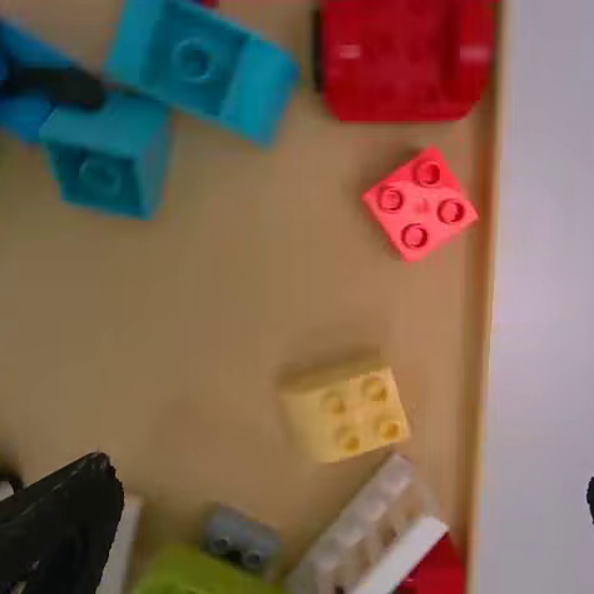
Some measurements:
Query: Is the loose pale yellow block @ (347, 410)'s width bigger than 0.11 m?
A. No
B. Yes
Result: A
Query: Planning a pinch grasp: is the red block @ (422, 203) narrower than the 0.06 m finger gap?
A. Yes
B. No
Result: A
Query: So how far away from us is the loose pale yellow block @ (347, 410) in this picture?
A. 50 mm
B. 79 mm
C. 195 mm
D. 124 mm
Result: C
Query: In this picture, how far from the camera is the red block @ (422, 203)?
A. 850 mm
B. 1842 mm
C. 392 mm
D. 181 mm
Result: D
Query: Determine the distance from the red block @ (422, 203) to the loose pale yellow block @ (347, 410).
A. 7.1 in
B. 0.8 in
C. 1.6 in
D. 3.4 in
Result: D
